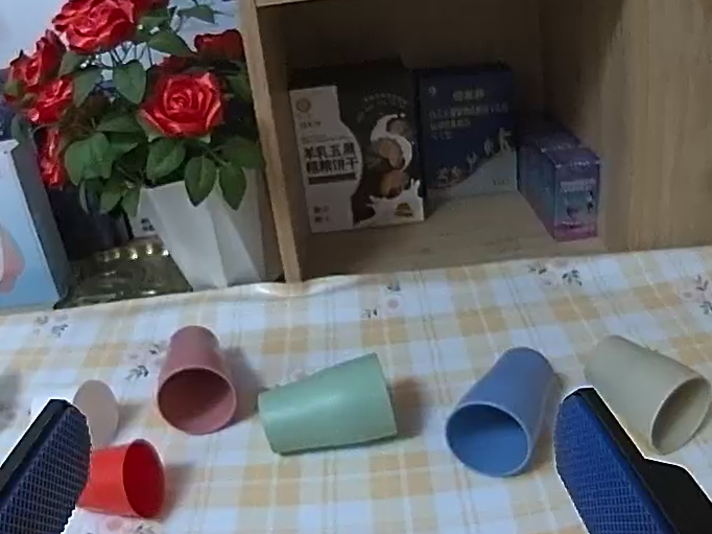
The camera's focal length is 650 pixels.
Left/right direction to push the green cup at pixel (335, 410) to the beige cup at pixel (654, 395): right.
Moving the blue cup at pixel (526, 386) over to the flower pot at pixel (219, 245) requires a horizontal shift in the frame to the left.
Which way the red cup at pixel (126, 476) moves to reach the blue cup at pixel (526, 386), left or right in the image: right.
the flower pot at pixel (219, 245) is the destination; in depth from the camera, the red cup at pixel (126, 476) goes farther
